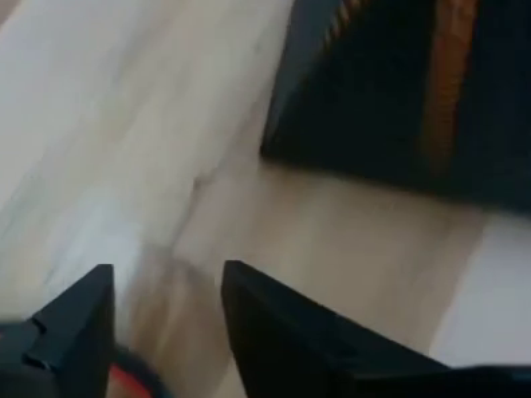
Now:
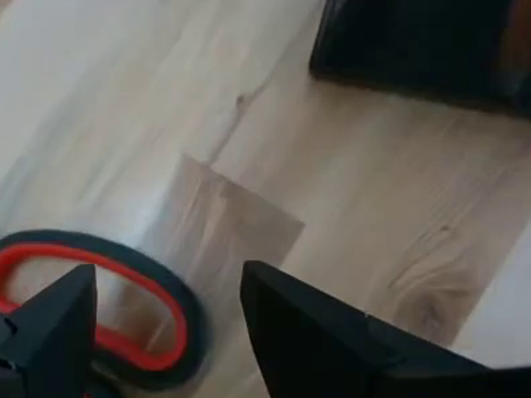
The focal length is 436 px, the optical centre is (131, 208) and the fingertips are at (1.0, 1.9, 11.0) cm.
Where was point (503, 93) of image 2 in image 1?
[428, 171]
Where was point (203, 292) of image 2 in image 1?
[169, 381]
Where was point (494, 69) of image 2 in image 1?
[417, 156]
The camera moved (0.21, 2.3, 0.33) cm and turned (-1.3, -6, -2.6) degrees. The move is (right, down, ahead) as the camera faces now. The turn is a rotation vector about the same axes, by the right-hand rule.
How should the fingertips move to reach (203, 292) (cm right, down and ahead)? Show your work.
In image 1: (169, 381)
Lens distortion: small
With the camera's turn undone = (169, 381) rotated by (1.3, 6, 2.6) degrees = (207, 375)
Shift in y = 375 - 292 = 83 px
Pixels from centre = 375 - 208 = 167 px
Depth = (focal length * move down - pixels from centre * move ahead) / shift = (436 * 2.3 - 167 * 0.33) / 83 = (1002.8 - 55.11) / 83 = 947.69 / 83 = 11.4 cm
Right of the camera = (x - centre x) * depth / focal length = (203 - 131) * 11.4 / 436 = 1.9 cm
Down from the camera = (y - centre y) * depth / focal length = (292 - 208) * 11.4 / 436 = 2.2 cm
Offset = (right, down, depth) - fingertips = (1.9, 2.2, 11.4) - (1.0, 1.9, 11.0) = (0.9, 0.3, 0.4) cm
If I closed now, would that point be between the fingertips? yes
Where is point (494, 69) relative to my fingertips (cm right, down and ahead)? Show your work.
In image 1: (417, 156)
Lens distortion: small
With the camera's turn undone = (417, 156) rotated by (1.3, 6, 2.6) degrees = (491, 157)
Shift in y = 157 - 69 = 88 px
Pixels from centre = 157 - 208 = -51 px
Depth = (focal length * move down - pixels from centre * move ahead) / shift = (436 * 2.3 - (-51) * 0.33) / 88 = (1002.8 - (-16.83)) / 88 = 1019.63 / 88 = 11.6 cm
Right of the camera ≈ 9.8 cm
Down from the camera ≈ -3.8 cm
Offset = (right, down, depth) - fingertips = (9.8, -3.8, 11.6) - (1.0, 1.9, 11.0) = (8.8, -5.7, 0.6) cm
If I closed now, would that point be between the fingertips? no
